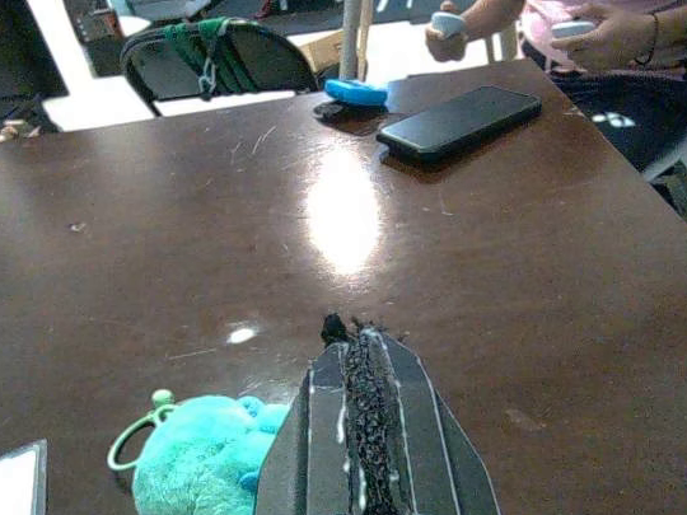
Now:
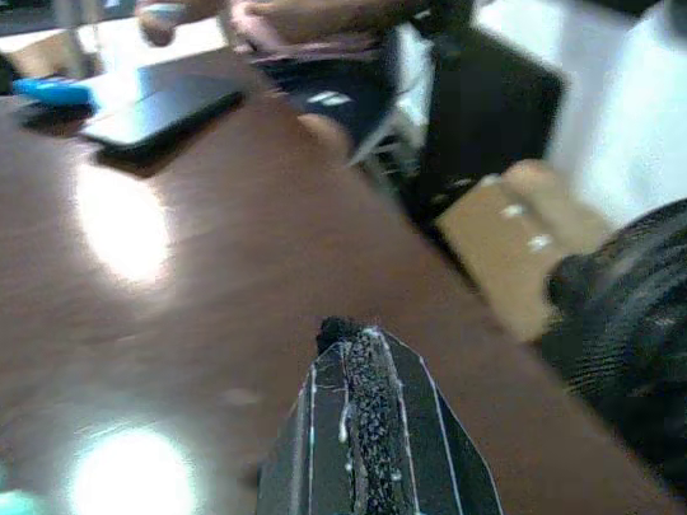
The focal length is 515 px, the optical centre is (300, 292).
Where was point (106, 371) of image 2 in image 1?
hidden
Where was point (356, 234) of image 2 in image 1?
[669, 279]
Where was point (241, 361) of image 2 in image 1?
[523, 384]
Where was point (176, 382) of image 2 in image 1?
[454, 386]
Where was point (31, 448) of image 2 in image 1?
hidden
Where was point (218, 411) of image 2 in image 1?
[496, 427]
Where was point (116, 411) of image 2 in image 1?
hidden
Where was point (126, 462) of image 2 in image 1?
hidden
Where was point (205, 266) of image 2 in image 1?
[489, 280]
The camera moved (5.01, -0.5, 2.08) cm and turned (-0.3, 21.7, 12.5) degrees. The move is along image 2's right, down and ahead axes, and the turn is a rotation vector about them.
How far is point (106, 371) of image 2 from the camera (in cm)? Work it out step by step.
In image 1: hidden, so can't triangulate
Estimated depth ≈ 28.0 cm
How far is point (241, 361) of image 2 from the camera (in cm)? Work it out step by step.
In image 1: (523, 384)
Lens distortion: small
With the camera's turn undone = (523, 384) rotated by (0.3, -21.7, -12.5) degrees = (329, 348)
Parallax in x = 329 − 241 = 88 px
Pixels from centre = 329 − 300 = 29 px
Depth = (focal length × move right − pixels from centre × move ahead) ÷ parallax = (515 × 5.01 − 29 × 2.08) ÷ 88 = (2580.15 − 60.32) ÷ 88 = 2519.83 ÷ 88 = 28.6 cm
